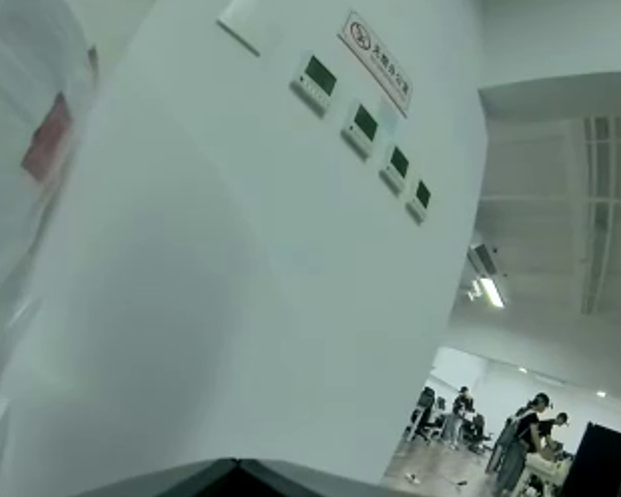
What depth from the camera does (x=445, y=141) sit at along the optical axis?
0.836 meters

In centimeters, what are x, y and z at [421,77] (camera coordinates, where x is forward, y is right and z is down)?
(75.5, 29.3, -43.8)

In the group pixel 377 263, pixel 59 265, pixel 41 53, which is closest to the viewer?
pixel 41 53

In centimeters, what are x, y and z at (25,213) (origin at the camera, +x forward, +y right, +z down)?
(14.9, -18.8, -3.3)

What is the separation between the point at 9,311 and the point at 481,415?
6539mm

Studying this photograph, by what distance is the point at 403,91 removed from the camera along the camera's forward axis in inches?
27.18

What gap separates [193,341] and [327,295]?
25.5cm

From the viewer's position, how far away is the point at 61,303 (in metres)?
0.255

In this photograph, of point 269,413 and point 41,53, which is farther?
point 269,413

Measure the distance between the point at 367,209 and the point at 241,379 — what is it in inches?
15.39

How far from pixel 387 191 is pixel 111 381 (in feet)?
1.982

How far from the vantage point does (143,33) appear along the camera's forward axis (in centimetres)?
31.2

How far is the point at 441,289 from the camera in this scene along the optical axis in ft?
2.791

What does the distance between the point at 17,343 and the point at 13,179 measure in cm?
22.3

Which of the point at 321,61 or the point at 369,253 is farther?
the point at 369,253

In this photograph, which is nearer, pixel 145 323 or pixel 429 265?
pixel 145 323

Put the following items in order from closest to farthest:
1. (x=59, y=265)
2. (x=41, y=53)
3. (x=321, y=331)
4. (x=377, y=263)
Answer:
(x=41, y=53), (x=59, y=265), (x=321, y=331), (x=377, y=263)

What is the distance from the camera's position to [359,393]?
2.049 ft

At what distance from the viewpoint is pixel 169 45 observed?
337 millimetres

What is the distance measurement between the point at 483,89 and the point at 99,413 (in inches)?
57.69

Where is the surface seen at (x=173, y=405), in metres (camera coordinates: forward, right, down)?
(0.346, -0.183, 0.215)

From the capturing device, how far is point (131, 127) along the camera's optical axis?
0.310 meters

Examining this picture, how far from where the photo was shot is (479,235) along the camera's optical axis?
3.808 m
